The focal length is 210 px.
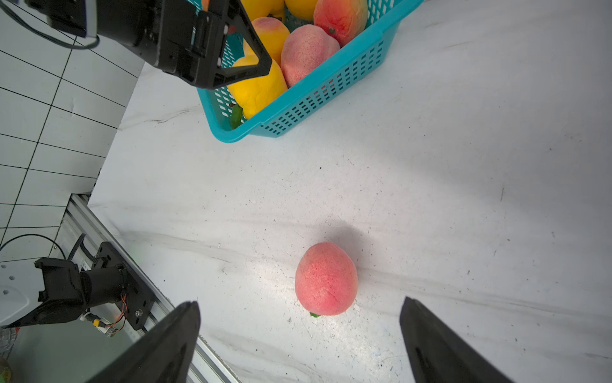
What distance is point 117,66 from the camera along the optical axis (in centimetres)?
54.0

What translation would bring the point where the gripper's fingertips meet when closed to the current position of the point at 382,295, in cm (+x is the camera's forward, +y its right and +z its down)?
(16.3, 10.1, 6.6)

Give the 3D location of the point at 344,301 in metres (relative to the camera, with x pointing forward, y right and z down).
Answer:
(0.223, 0.048, 0.106)

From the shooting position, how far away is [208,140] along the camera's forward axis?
402mm

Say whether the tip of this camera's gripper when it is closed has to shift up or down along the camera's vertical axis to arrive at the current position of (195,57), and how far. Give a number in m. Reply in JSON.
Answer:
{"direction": "up", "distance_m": 0.146}

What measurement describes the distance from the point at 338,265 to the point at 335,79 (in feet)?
0.653

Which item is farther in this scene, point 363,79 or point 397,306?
point 363,79

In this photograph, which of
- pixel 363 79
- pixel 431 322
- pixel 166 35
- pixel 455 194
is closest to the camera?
pixel 431 322

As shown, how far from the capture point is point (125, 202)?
475 millimetres

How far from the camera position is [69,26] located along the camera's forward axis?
0.141 meters

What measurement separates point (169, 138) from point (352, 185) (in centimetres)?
38.5

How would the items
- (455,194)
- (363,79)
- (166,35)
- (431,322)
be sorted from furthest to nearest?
(363,79)
(455,194)
(166,35)
(431,322)

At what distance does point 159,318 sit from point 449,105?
55.2 centimetres

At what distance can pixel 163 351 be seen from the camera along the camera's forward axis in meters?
0.074

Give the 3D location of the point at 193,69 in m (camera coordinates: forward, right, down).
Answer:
(0.170, -0.083, -0.090)

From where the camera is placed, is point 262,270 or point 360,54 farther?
point 262,270

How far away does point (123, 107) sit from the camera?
1.914 feet

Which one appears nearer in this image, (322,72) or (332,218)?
(322,72)

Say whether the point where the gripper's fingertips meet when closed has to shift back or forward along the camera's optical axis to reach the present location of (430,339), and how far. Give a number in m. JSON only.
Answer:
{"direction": "back", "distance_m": 0.019}

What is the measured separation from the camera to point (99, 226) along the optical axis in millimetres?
500

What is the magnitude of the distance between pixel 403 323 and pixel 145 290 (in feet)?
1.526

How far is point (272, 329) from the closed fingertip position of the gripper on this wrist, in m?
0.251

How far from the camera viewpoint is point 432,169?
0.256m

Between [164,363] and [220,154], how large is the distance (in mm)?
345

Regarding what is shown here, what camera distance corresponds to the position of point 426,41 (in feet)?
0.909

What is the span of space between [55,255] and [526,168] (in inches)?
36.94

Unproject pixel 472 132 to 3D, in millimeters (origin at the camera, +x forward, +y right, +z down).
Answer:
(245, 201, -63)
